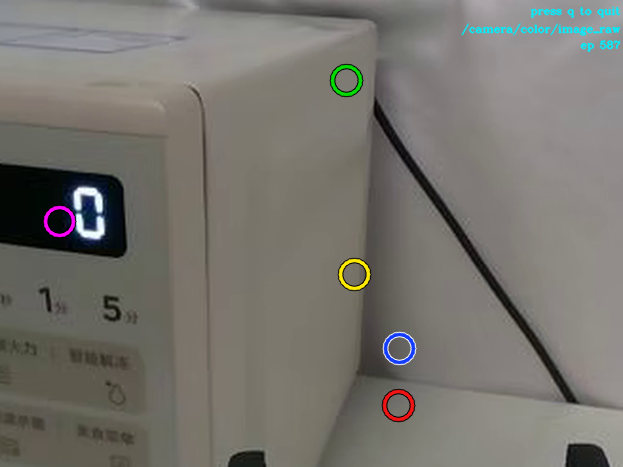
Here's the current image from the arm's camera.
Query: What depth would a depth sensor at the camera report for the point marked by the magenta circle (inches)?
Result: Estimated at 8.5 inches.
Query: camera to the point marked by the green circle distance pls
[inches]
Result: Roughly 15.5 inches from the viewpoint.
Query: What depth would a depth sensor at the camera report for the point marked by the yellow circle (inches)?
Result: It's roughly 18.9 inches from the lens.
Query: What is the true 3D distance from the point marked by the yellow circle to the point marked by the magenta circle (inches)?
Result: It comes to 11.1 inches.
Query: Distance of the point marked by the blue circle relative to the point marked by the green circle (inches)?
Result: About 9.1 inches, straight-line.
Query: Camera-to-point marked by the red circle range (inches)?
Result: Maybe 20.6 inches.
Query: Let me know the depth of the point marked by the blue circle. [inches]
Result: Maybe 21.6 inches.
